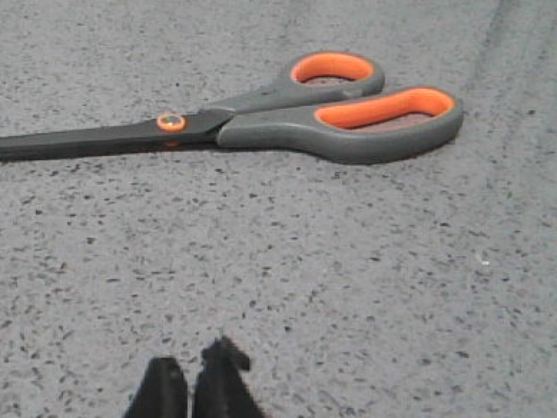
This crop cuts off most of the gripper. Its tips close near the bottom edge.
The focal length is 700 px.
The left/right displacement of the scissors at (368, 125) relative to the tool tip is 72 mm to the right.
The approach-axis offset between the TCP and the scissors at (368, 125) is 175 mm.
